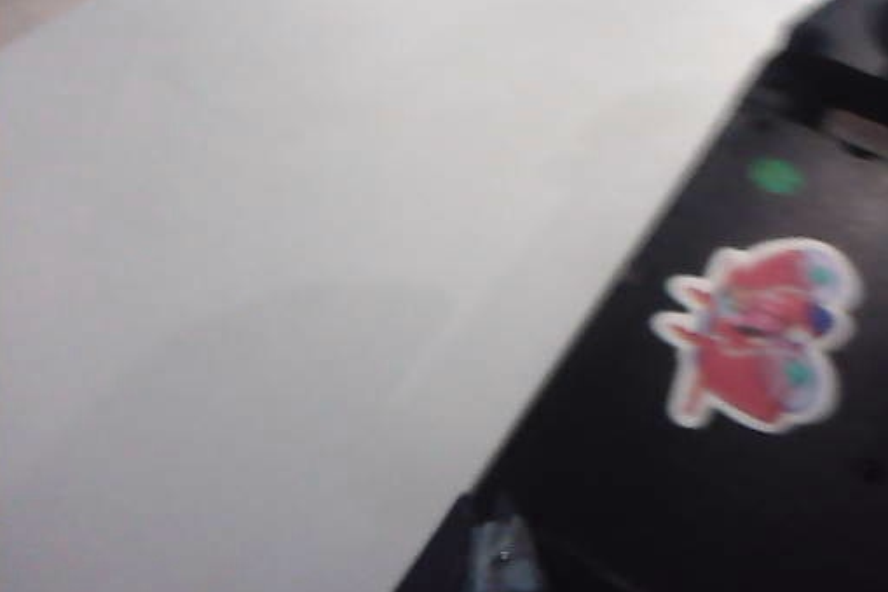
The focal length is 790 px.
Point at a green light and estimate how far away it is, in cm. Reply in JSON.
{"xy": [773, 175], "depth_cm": 17.3}
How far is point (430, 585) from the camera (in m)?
0.079
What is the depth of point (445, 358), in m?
0.163
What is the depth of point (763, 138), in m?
0.179
